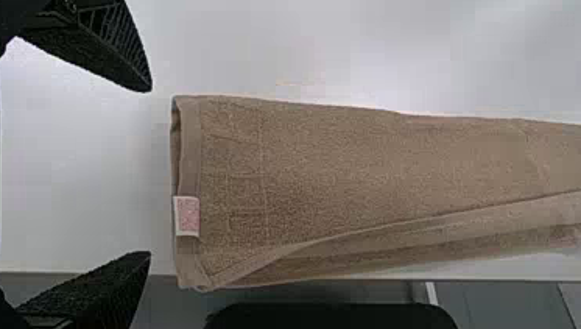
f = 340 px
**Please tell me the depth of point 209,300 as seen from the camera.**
About 961 millimetres from the camera.

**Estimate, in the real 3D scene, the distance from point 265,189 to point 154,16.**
~204 millimetres

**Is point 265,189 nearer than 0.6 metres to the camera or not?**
yes

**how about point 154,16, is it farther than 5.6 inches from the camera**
yes

